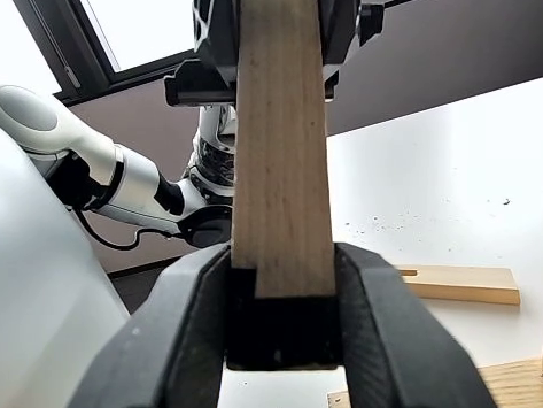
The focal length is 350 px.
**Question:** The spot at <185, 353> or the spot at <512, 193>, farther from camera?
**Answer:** The more distant is the spot at <512, 193>.

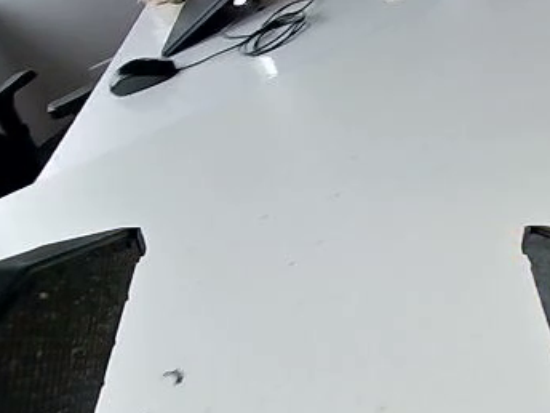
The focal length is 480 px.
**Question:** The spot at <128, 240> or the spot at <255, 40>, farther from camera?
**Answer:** The more distant is the spot at <255, 40>.

